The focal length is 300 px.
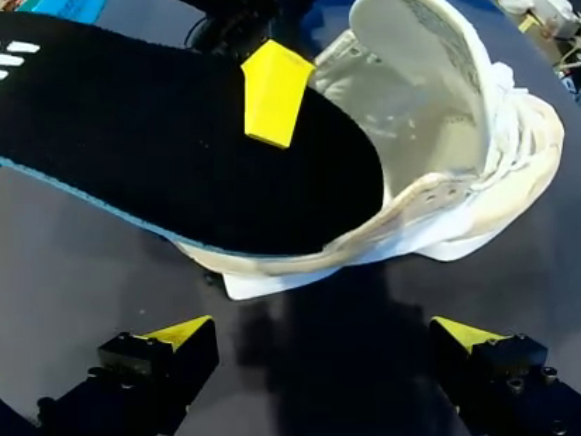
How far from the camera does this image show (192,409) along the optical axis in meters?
0.186

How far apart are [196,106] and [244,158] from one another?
2.6 cm

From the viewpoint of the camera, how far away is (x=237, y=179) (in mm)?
99

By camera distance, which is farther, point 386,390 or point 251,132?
point 386,390

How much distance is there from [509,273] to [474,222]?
77 mm

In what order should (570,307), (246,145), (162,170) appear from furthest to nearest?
1. (570,307)
2. (246,145)
3. (162,170)

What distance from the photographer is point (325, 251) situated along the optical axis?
0.116 metres

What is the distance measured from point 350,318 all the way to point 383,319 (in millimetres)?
22

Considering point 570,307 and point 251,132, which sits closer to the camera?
point 251,132

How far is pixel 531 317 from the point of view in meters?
0.165

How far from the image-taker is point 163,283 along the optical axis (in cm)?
21.8

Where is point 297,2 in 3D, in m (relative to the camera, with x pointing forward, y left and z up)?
(0.126, 0.000, 0.113)

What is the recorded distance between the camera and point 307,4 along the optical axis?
13.6 centimetres

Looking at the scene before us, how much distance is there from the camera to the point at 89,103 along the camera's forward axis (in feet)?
0.230

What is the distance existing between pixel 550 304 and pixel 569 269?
0.126 feet

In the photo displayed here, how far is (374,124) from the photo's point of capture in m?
0.166

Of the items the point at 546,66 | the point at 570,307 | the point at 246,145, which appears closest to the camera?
the point at 246,145

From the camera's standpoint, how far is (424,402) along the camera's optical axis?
6.45 inches

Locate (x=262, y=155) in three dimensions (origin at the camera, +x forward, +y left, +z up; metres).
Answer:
(0.109, 0.011, 0.023)

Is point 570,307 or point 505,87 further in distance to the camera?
point 570,307

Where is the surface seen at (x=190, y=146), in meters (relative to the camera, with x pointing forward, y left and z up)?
(0.091, 0.033, 0.023)

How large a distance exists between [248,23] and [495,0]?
7.594ft

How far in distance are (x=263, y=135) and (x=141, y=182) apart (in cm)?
5.1
